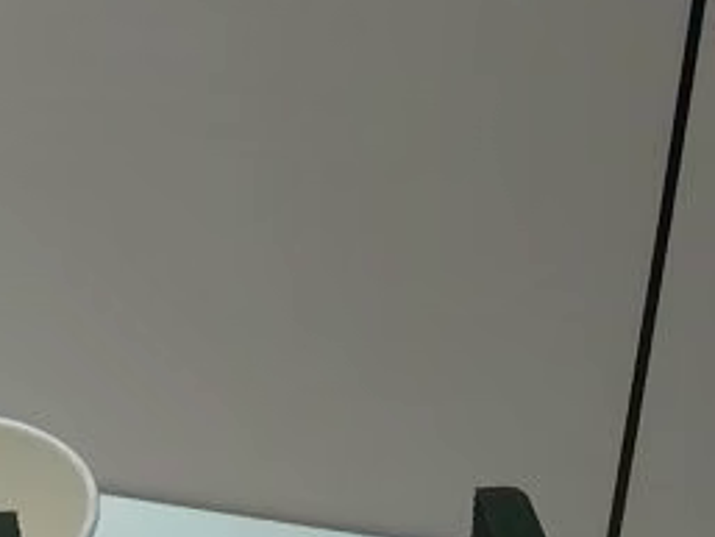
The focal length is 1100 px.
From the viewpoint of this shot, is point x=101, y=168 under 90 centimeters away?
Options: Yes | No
Yes

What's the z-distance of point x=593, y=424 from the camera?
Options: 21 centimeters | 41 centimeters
41 centimeters

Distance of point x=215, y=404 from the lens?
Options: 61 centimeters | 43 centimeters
43 centimeters

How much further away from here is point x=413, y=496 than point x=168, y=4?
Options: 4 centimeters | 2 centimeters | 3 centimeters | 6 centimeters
6 centimeters

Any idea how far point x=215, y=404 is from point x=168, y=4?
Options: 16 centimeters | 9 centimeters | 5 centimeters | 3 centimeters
16 centimeters

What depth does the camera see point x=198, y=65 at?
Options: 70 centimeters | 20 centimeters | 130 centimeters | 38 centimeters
38 centimeters

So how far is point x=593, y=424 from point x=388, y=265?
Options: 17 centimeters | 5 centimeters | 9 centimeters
9 centimeters

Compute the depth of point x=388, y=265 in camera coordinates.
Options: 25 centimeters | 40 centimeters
40 centimeters

